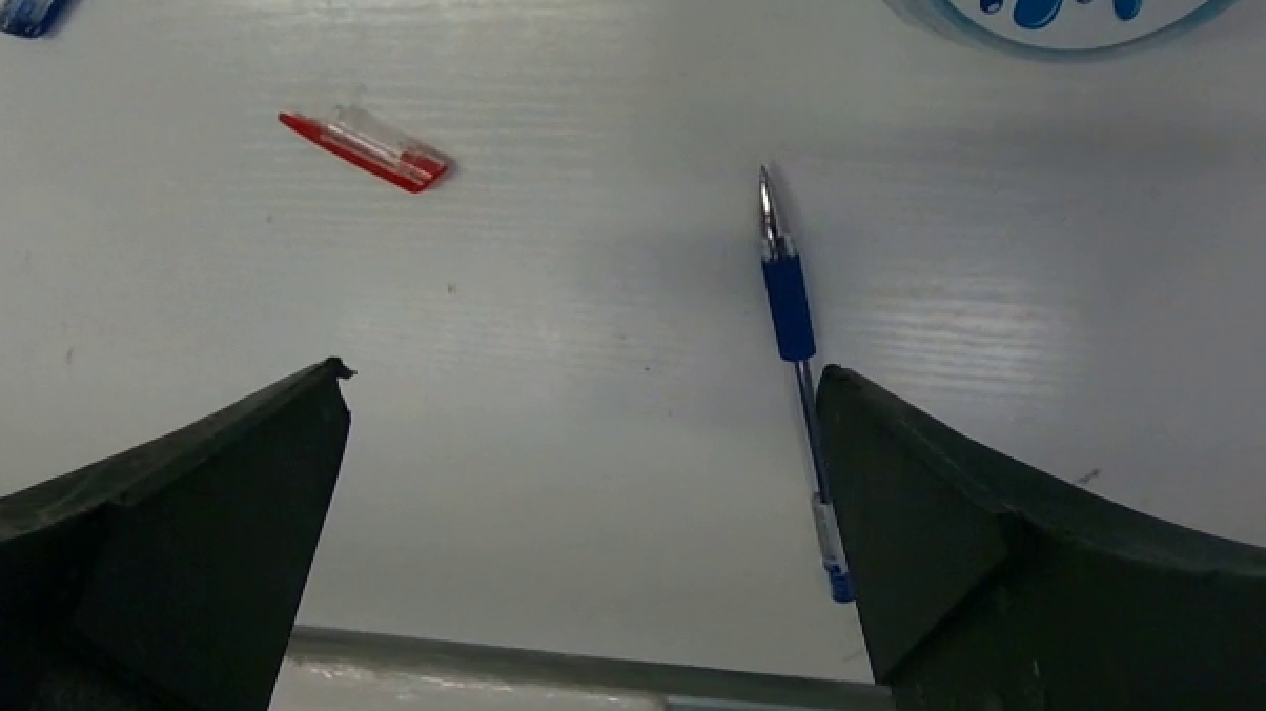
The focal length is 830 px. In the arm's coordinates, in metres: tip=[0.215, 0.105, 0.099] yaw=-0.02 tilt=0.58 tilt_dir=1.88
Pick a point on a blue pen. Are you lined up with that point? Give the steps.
Blue pen: pixel (783, 266)
Going straight down, the gripper lands at: (659, 245)
Gap right in the image ≈ 0.035 m
Gap up in the image ≈ -0.002 m
Image right, in the arm's axes = (cos(yaw), sin(yaw)) = (cos(-0.02), sin(-0.02)) = (1.000, -0.020)
Image up, in the arm's axes = (-sin(yaw), cos(yaw)) = (0.020, 1.000)
Move = gap right × image right + gap up × image up = 0.035 × (1.000, -0.020) + (-0.002) × (0.020, 1.000) = (0.035, -0.003) m
Target = tip + move = (0.215, 0.105) + (0.035, -0.003) = (0.250, 0.102) m
Distance to move = √(0.035² + (-0.003)²) = 0.035 m
Lined up (within 0.02 m)? 0.035 ≥ 0.02, so no
